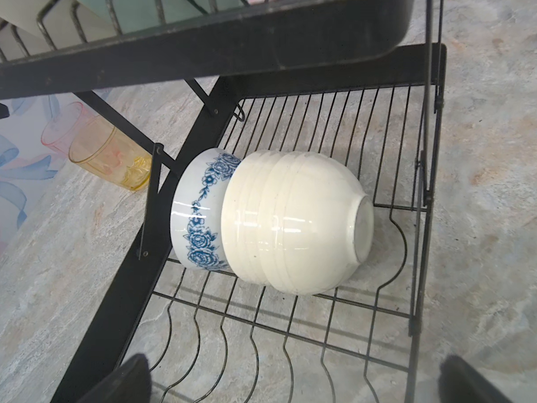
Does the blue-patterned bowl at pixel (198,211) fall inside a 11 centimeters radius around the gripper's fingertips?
no
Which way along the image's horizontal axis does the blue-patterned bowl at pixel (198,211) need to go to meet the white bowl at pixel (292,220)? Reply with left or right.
right
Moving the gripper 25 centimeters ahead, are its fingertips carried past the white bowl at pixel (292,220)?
yes
